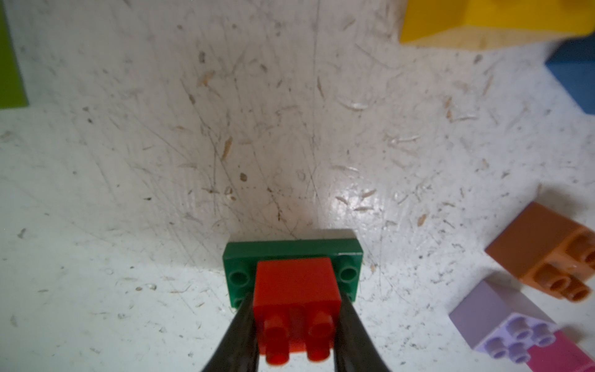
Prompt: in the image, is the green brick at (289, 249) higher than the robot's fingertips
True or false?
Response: true

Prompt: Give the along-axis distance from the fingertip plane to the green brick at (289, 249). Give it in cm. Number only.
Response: 0.9

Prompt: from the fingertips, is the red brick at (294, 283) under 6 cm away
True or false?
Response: true

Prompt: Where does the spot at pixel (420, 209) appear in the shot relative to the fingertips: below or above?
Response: above

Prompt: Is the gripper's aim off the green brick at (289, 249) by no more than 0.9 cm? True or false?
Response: false

